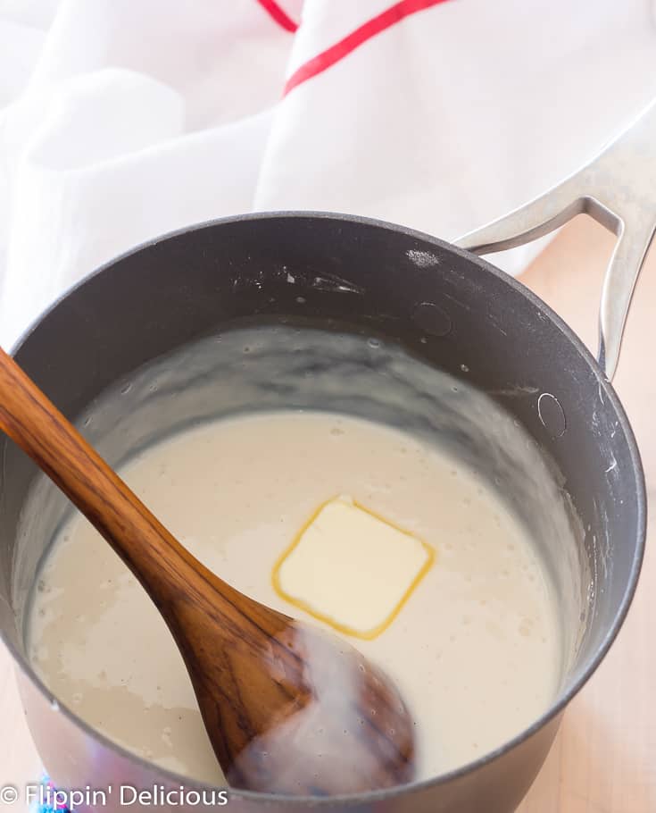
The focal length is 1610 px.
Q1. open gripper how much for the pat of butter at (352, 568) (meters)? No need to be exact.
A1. Maybe 0.04 meters.

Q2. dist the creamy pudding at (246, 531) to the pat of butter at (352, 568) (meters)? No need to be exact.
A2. Roughly 0.04 meters in a straight line.

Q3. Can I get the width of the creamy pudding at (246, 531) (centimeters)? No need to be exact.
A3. 16 centimeters

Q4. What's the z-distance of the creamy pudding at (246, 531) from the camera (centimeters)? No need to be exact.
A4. It's roughly 51 centimeters from the lens.

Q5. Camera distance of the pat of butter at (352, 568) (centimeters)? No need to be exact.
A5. It's 50 centimeters away.

